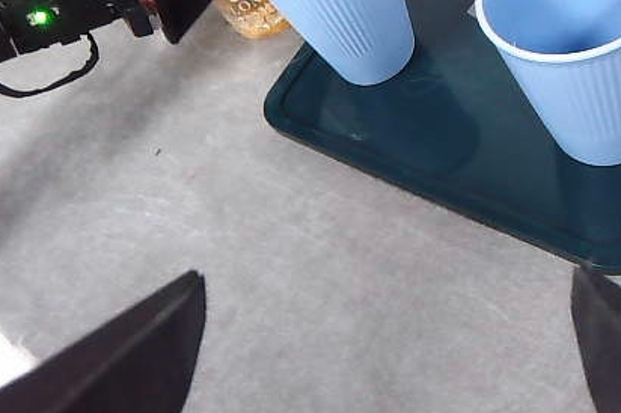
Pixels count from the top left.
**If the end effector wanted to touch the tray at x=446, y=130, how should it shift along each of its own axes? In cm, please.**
right 3.5 centimeters, down 7.5 centimeters and forward 26.9 centimeters

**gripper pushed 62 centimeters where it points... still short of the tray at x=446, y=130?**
no

